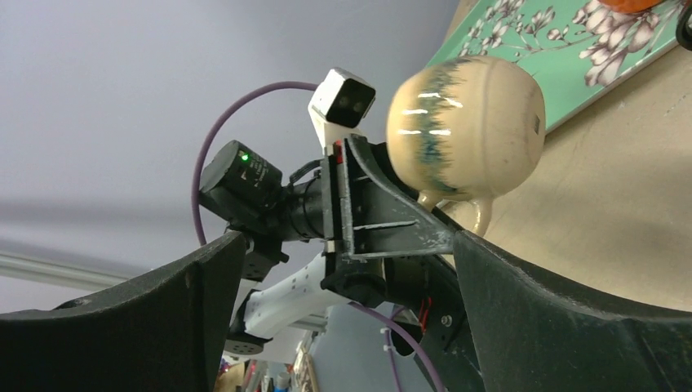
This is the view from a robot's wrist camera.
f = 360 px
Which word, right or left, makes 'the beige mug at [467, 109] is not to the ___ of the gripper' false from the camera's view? Right
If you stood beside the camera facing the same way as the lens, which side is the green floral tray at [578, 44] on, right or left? Right
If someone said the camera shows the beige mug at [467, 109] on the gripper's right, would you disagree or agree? Agree
